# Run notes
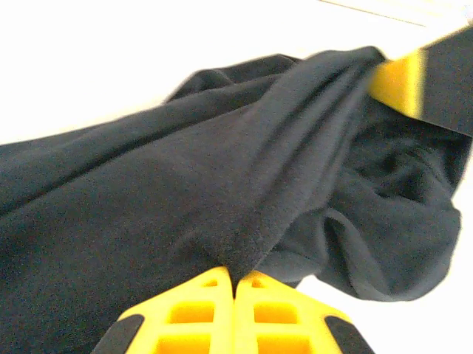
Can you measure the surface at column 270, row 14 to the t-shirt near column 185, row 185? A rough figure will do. Best guess: 11 inches.
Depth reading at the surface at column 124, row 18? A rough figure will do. 11 inches from the camera.
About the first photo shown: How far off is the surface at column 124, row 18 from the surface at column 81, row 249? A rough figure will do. Just about 9 inches.
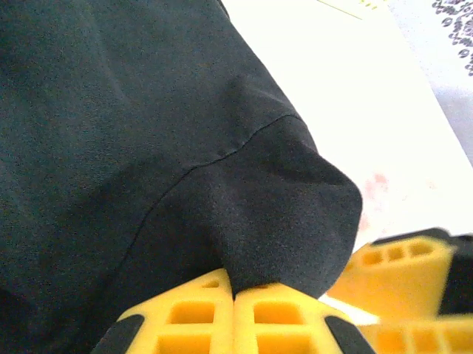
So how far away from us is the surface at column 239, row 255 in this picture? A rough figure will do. 3 inches.
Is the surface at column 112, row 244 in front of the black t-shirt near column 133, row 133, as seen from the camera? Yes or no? Yes.
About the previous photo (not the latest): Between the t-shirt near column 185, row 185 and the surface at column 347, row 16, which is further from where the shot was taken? The surface at column 347, row 16 lies farther out.
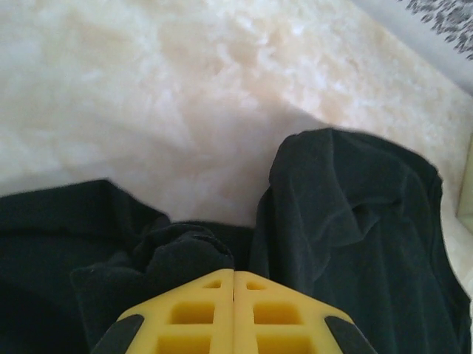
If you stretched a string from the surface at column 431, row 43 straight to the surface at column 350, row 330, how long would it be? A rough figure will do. Best guess: 23 inches.
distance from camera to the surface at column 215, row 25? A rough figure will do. It's about 12 inches away.
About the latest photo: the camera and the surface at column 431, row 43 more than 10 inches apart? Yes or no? Yes.
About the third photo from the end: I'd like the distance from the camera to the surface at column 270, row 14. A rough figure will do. 13 inches or so.
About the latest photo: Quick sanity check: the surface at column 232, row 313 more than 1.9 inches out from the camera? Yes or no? Yes.
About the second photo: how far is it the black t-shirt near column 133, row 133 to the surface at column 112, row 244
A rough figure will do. 2 inches or so.
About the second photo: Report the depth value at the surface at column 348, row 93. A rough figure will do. Roughly 13 inches.
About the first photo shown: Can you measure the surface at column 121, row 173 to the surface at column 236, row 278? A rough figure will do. Close to 5 inches.
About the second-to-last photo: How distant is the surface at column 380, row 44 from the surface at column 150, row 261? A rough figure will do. My estimate is 18 inches.
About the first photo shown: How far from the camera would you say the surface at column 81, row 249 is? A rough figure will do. Approximately 6 inches.
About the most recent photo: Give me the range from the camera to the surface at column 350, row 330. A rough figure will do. I'd estimate 2 inches.
